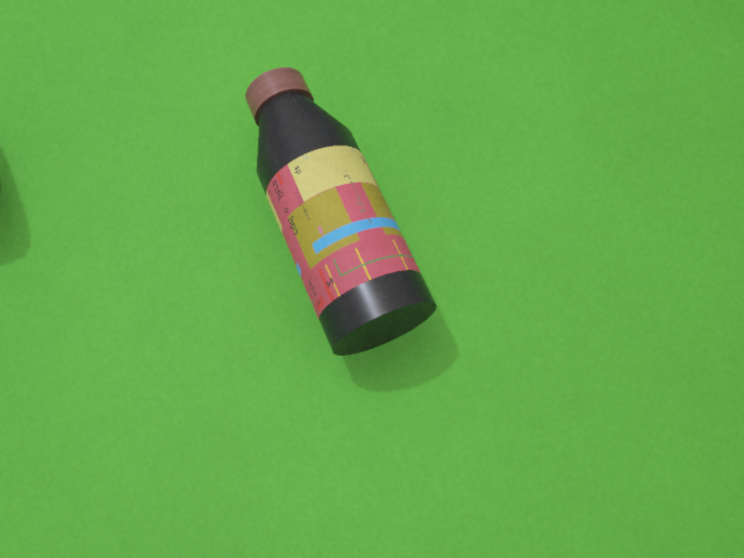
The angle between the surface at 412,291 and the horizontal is 36°.
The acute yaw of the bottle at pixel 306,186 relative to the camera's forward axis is 23°.
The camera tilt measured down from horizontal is 70°.
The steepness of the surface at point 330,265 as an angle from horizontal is 30°.
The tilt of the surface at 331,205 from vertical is 86°.
